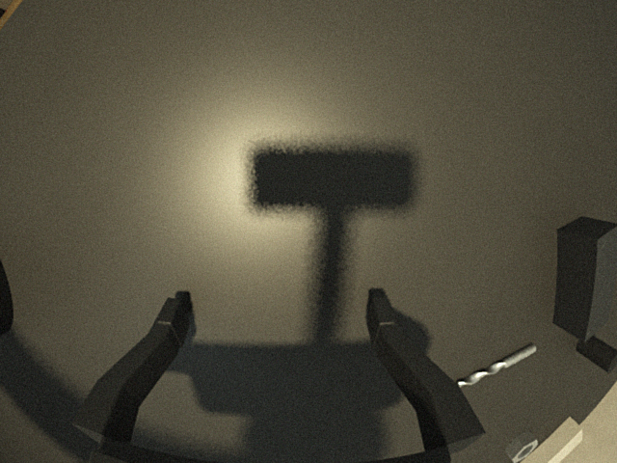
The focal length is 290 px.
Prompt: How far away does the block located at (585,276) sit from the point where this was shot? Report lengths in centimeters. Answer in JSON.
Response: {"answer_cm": 12.0}

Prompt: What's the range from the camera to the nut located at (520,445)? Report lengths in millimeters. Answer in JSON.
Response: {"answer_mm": 172}

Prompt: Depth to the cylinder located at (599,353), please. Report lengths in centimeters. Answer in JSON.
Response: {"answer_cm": 13.8}

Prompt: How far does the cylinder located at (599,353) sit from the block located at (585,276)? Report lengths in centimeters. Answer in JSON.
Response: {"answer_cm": 10.8}

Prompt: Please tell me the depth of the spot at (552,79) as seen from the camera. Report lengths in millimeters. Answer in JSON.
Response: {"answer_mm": 124}

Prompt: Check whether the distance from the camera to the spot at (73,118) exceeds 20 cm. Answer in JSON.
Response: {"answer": false}

